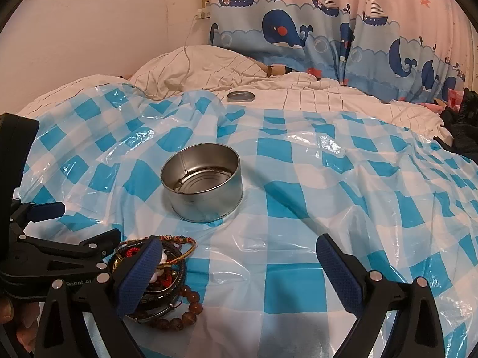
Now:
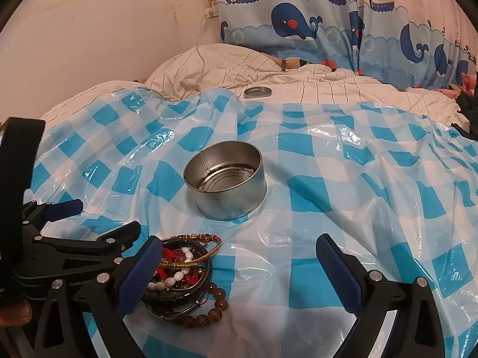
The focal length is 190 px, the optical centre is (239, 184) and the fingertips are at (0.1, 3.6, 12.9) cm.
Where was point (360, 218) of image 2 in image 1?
[336, 225]
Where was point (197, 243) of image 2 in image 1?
[171, 245]
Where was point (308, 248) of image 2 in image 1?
[283, 253]
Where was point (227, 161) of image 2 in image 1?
[205, 163]
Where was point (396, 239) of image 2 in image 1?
[373, 247]
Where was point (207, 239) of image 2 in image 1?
[181, 241]
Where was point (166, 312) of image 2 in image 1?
[140, 314]
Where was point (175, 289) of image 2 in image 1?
[149, 291]
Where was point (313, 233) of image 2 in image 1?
[288, 238]
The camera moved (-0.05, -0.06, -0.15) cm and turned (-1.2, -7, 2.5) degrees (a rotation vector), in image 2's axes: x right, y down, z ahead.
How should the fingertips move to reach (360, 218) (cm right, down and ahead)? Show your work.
Match in image 1: (336, 225)
Lens distortion: too large to triangulate
Estimated depth ~ 15.7 cm
Right of the camera ~ 11.8 cm
Down from the camera ~ 3.3 cm
From the fingertips = (right, down, depth) - fingertips = (11.8, 3.3, 15.7) - (0.1, 3.6, 12.9) = (11.7, -0.3, 2.8) cm
Is that point where the fingertips would close? no
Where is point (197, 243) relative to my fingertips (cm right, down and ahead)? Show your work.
Match in image 1: (171, 245)
Lens distortion: small
Without the rotation = (171, 245) rotated by (1.2, 7, -2.5) degrees = (199, 241)
Parallax in x = 199 - 197 = 2 px, too small to triangulate
Estimated depth ~ 17.7 cm
Right of the camera ~ -4.2 cm
Down from the camera ~ 5.8 cm
From the fingertips = (right, down, depth) - fingertips = (-4.2, 5.8, 17.7) - (0.1, 3.6, 12.9) = (-4.3, 2.2, 4.8) cm
Is that point where the fingertips would close? no
